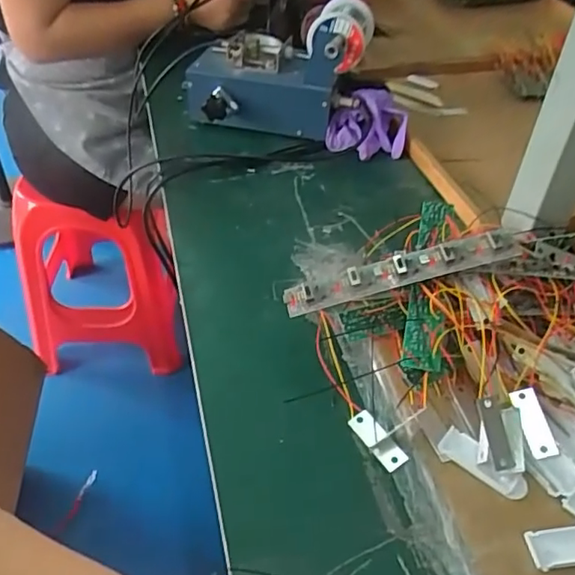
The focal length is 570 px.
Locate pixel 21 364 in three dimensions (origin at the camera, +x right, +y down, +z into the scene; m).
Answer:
(-0.438, 0.126, 0.943)

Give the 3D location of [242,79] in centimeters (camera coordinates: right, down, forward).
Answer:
(-5.2, -23.9, 65.8)

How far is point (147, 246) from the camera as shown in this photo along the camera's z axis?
1.137 metres

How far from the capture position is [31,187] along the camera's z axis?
111.0 cm

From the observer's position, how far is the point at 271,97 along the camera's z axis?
65.8 cm

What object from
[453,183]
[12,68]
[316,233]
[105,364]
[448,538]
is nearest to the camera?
[448,538]

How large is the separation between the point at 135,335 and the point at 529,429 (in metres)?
1.044

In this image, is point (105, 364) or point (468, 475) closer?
point (468, 475)

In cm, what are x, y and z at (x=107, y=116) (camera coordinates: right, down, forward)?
(-31.0, -29.5, 98.6)

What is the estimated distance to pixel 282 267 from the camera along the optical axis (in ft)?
1.694

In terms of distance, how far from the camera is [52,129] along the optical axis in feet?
3.228

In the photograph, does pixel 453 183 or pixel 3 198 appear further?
pixel 3 198

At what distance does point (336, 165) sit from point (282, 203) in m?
0.087

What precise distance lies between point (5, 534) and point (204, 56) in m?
0.537

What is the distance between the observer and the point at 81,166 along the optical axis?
1011 millimetres

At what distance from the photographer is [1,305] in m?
1.730

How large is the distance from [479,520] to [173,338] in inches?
39.39

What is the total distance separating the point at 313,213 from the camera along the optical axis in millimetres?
578

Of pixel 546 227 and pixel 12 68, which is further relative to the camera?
pixel 12 68

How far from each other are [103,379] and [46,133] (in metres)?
0.652

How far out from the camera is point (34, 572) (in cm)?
30.1

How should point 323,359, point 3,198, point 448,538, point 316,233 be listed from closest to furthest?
point 448,538 < point 323,359 < point 316,233 < point 3,198

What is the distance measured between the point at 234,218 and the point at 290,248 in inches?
3.06
